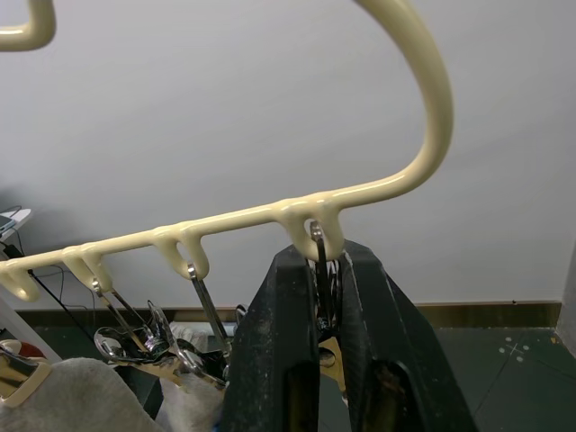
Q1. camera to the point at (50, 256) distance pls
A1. Roughly 115mm

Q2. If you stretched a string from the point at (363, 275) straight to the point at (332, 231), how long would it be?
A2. Roughly 14mm

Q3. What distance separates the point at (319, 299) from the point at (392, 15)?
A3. Roughly 62mm

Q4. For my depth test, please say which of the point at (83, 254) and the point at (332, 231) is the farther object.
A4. The point at (83, 254)

